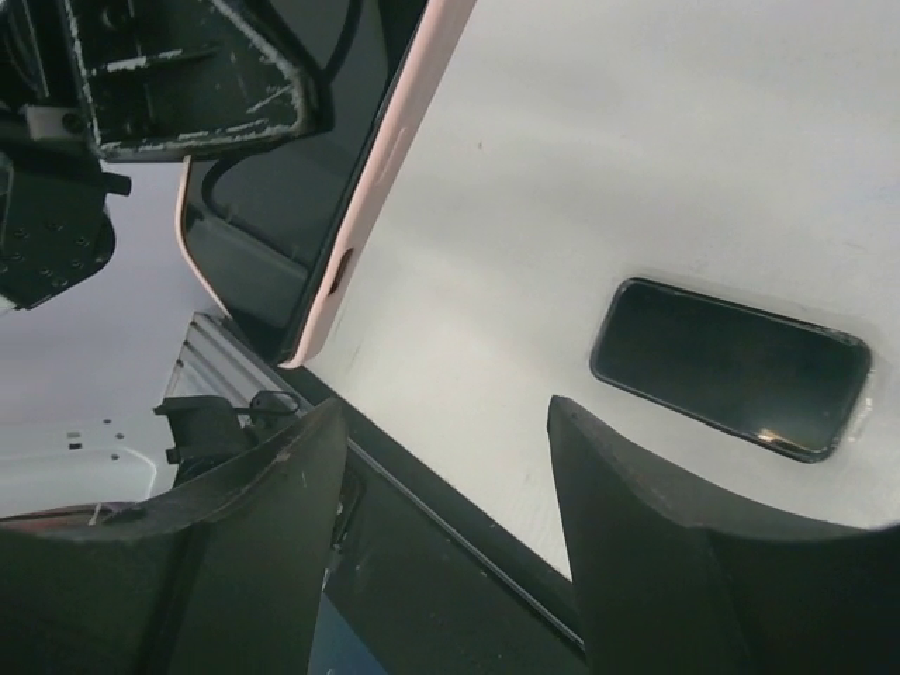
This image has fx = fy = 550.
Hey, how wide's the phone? approximately 7.5 centimeters
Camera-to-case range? approximately 13.5 centimeters
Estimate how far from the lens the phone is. approximately 33.1 centimeters
